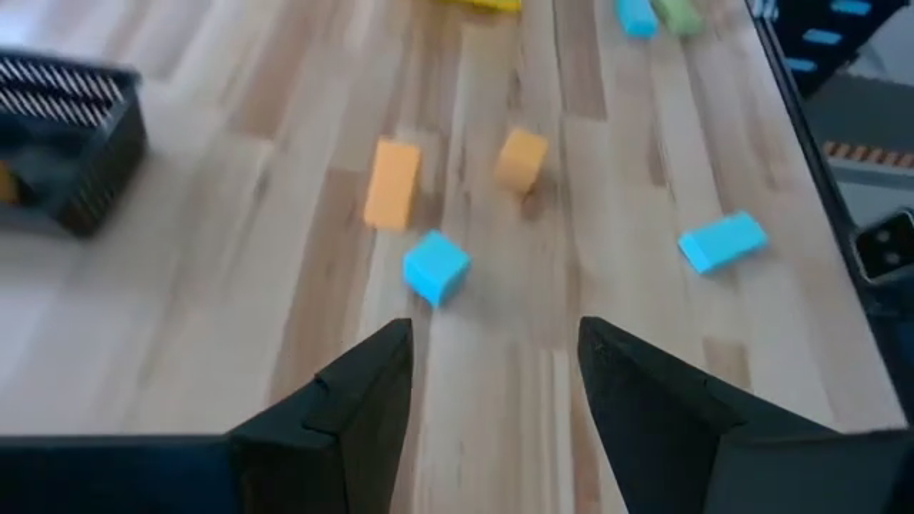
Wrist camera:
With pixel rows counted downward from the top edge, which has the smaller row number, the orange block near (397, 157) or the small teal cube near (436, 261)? The orange block
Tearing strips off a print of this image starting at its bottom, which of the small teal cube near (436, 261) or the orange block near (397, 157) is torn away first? The small teal cube
